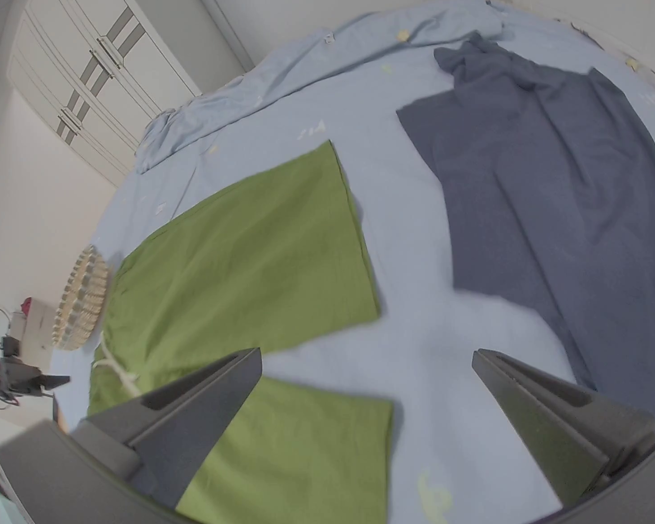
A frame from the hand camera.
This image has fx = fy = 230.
<question>does the camera sit more than 30 cm from the point at (418, 313)
(yes/no)</question>
<answer>No</answer>
<question>Distance from camera: which is greater, the point at (551, 303) or the point at (509, 165)? Reply in plain English.</question>
<answer>The point at (509, 165), by depth.</answer>
<question>What's the depth to the point at (383, 365)? Reply in plain English.</question>
<answer>16.0 cm from the camera.</answer>
<question>Checking: how far is the point at (465, 399) from my camera right now? Reply in plain English.</question>
<answer>I'd say 12.6 cm.</answer>
<question>Range to the point at (511, 392)? Reply in plain English.</question>
<answer>5.6 cm.</answer>
<question>Looking at this photo, what's the depth of the point at (186, 267)? Reply in plain English.</question>
<answer>27.3 cm from the camera.</answer>
<question>Estimate the true distance between the point at (551, 303) and the point at (465, 399). Reply in plain English.</question>
<answer>~8.8 cm</answer>
<question>I want to know how far the point at (418, 313) is from the point at (186, 267). Reply in plain English.</question>
<answer>Best guess: 26.8 cm.</answer>
